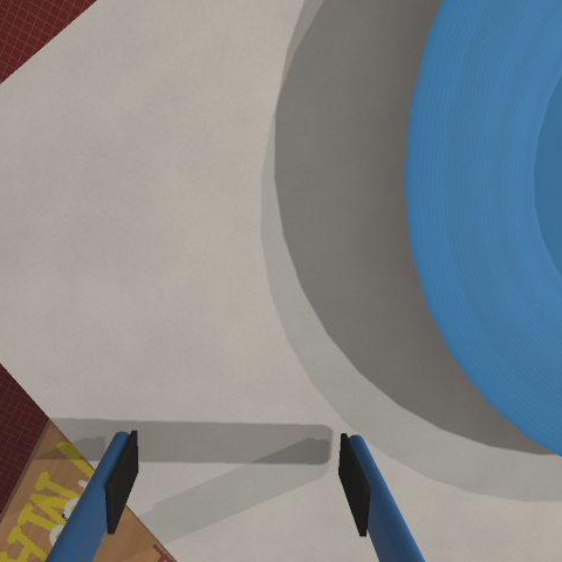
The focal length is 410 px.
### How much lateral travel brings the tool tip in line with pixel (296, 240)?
2.0 cm to the right.

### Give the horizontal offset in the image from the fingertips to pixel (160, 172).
2.5 cm to the left.

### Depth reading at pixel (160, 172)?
~13.4 cm.

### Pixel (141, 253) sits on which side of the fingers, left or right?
Left.

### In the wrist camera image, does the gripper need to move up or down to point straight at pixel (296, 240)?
Up.

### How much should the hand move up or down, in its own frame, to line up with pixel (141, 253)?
7.1 cm up.

